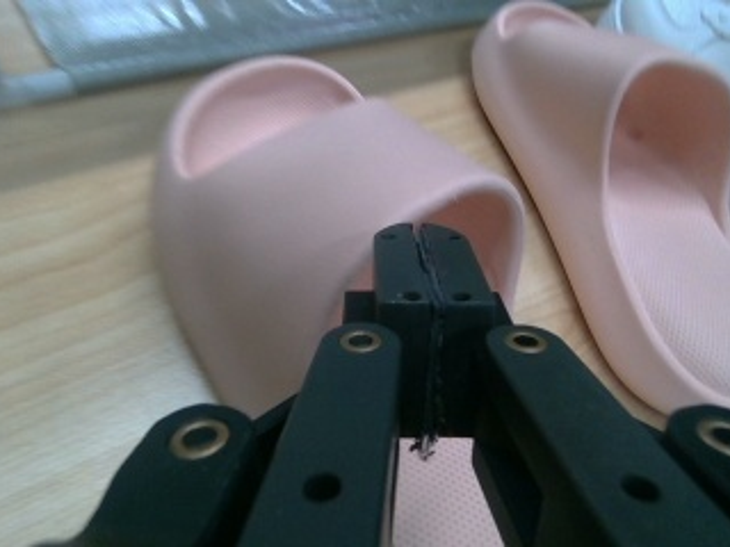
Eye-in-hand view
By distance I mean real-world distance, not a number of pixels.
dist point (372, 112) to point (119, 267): 109 mm
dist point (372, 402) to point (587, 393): 29 mm
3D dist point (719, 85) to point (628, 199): 61 mm
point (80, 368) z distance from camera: 165 mm
